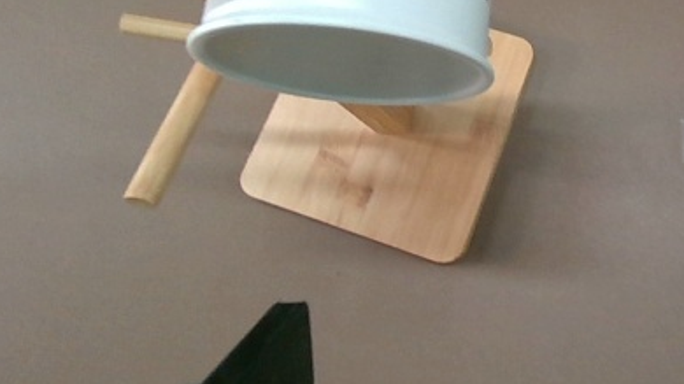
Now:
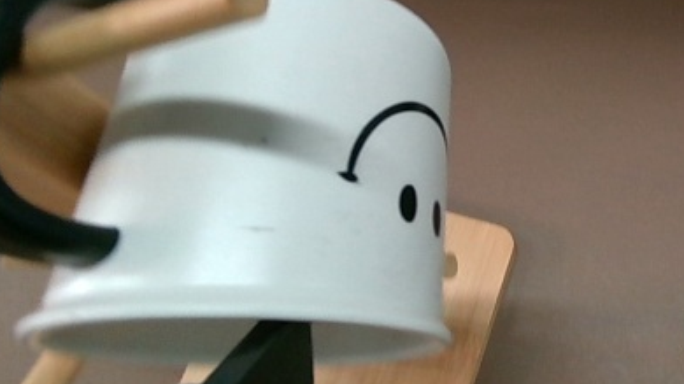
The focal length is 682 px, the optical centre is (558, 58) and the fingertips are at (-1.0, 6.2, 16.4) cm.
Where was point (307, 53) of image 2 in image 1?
out of view
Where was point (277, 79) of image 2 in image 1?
out of view
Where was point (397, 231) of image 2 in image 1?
out of view
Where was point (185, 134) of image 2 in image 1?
out of view
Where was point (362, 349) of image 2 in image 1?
[423, 89]
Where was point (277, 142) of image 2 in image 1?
out of view
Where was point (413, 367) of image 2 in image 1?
[446, 148]
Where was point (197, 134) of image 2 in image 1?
out of view
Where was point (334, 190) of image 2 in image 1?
out of view
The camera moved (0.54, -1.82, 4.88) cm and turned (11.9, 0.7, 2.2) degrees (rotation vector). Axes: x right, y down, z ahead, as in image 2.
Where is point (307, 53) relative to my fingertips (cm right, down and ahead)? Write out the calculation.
In image 1: out of view, so can't triangulate
Estimated depth ≈ 16.1 cm
Right of the camera = (x - centre x) · depth / focal length = (307 - 558) · 16.1 / 682 = -5.9 cm
Down from the camera = (y - centre y) · depth / focal length = (53 - 58) · 16.1 / 682 = -0.1 cm
Offset = (right, down, depth) - fingertips = (-5.9, -0.1, 16.1) - (-1.0, 6.2, 16.4) = (-4.9, -6.3, -0.3) cm
Between the fingers? no
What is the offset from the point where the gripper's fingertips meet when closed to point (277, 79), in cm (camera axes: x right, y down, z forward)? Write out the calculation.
In image 1: out of view, so can't triangulate
Estimated depth ≈ 15.5 cm
Right of the camera = (x - centre x) · depth / focal length = (277 - 558) · 15.5 / 682 = -6.4 cm
Down from the camera = (y - centre y) · depth / focal length = (79 - 58) · 15.5 / 682 = 0.5 cm
Offset = (right, down, depth) - fingertips = (-6.4, 0.5, 15.5) - (-1.0, 6.2, 16.4) = (-5.4, -5.7, -0.9) cm
Between the fingers? no
